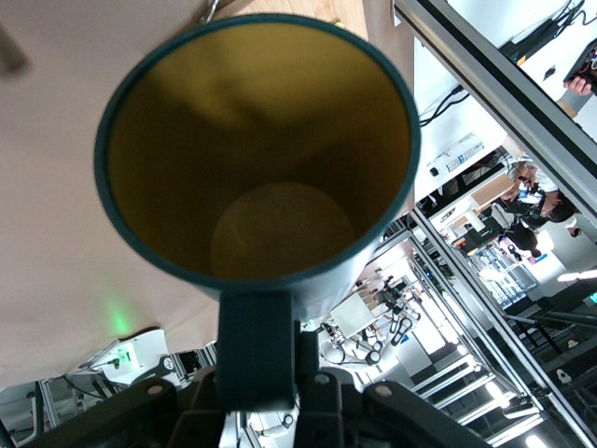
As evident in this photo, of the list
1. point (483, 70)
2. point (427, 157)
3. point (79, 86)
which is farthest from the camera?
point (427, 157)

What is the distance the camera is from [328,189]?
161 millimetres

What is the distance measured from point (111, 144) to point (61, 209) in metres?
0.482

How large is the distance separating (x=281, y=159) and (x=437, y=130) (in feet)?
3.180

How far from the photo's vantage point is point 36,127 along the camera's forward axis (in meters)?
0.371

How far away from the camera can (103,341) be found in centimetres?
97.2

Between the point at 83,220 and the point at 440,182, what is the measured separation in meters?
1.313

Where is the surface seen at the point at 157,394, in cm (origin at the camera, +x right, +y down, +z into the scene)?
(-4.3, 5.0, 10.7)

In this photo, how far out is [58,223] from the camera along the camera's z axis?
1.652 feet

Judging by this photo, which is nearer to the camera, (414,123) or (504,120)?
(414,123)

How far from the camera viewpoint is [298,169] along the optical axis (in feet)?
0.525

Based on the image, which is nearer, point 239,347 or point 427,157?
point 239,347

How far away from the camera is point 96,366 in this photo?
1.033m

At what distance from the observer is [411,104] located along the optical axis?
0.089 m

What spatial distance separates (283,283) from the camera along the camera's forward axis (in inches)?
3.17

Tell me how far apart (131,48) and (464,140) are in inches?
44.01

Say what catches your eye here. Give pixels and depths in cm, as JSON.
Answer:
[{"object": "cup", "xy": [256, 154], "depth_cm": 14.9}]

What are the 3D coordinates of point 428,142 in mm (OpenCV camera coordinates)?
(368, -248, 1044)
